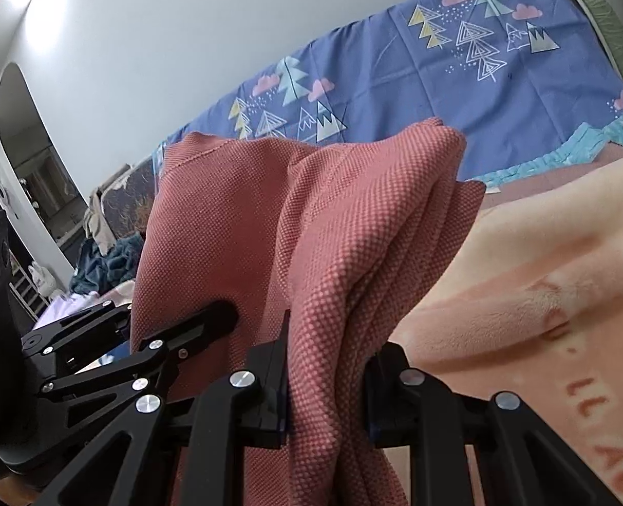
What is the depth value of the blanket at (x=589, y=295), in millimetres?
200mm

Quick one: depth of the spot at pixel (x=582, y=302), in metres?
0.203m

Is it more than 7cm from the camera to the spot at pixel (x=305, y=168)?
yes

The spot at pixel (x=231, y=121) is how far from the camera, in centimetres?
88.3cm

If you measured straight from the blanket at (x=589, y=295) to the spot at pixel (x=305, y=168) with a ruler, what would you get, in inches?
10.6in

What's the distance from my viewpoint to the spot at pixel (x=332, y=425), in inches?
3.0in

